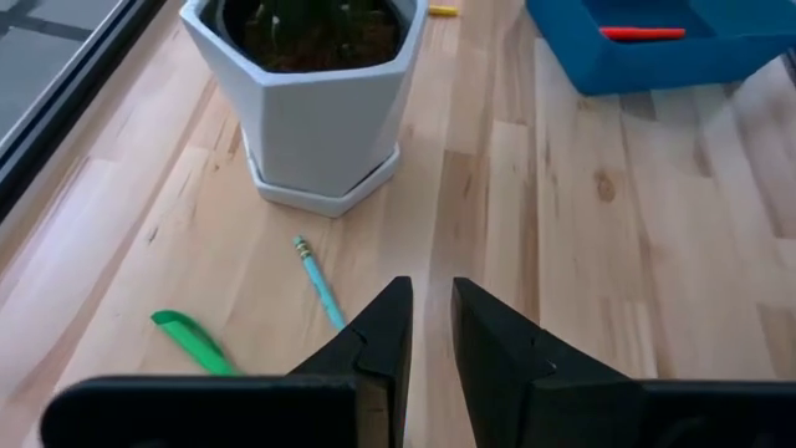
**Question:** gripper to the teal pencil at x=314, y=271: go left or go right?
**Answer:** left

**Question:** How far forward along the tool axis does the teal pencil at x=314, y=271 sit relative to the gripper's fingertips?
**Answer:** approx. 17.1 cm

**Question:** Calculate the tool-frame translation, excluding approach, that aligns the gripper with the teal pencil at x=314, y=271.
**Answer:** 7.5 cm left, then 7.7 cm down

